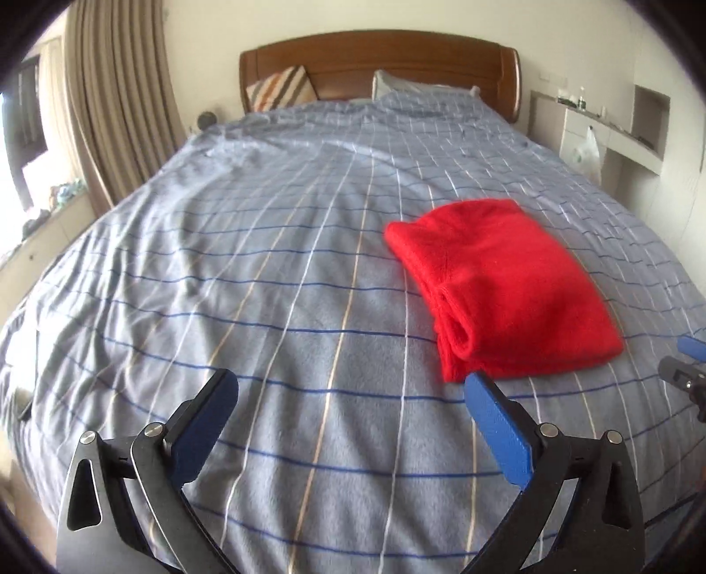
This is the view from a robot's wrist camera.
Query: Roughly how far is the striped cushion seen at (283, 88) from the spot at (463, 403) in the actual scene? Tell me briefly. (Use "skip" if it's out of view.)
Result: About 1792 mm, straight-line.
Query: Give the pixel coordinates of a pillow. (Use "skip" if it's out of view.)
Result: (419, 88)
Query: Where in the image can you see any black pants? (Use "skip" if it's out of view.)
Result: skip
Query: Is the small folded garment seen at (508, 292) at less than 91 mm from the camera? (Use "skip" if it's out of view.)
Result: No
